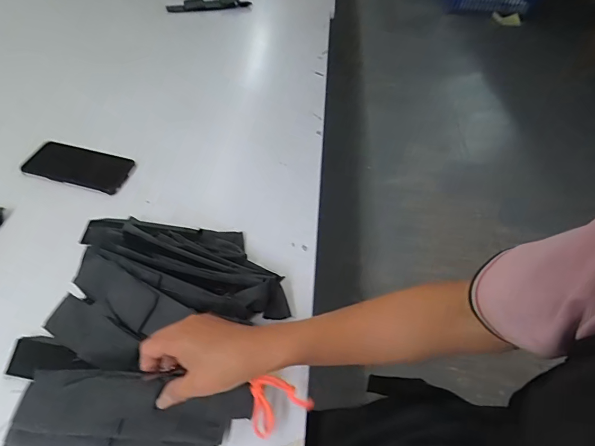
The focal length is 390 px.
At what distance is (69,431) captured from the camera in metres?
0.35

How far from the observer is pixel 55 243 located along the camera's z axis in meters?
0.51

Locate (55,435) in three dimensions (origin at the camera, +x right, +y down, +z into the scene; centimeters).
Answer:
(-22.9, 20.2, 35.5)

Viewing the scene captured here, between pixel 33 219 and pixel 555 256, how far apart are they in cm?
61.7

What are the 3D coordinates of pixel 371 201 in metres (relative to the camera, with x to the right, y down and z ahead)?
(0.333, -0.098, 1.822)

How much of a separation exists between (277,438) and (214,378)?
0.12 metres

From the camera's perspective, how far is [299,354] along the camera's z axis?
0.34 meters

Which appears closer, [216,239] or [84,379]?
[84,379]

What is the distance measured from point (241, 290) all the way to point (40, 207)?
13.78 inches

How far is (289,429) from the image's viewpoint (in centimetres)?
40.0

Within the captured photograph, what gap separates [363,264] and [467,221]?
453 mm

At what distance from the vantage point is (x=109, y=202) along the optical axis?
0.57 metres

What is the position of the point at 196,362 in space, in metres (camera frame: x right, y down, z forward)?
(-0.087, 0.121, 0.333)

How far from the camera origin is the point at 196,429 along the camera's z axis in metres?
0.36

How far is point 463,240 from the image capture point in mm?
1617

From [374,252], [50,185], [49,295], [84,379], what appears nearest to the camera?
[84,379]

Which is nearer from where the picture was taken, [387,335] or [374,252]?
[387,335]

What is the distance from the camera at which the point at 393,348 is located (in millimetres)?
357

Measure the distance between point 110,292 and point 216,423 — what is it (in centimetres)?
17.6

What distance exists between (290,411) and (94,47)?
1.14m

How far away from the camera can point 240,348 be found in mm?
338

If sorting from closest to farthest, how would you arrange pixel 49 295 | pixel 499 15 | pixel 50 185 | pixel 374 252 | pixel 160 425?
1. pixel 160 425
2. pixel 49 295
3. pixel 50 185
4. pixel 374 252
5. pixel 499 15

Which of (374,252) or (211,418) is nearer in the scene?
(211,418)
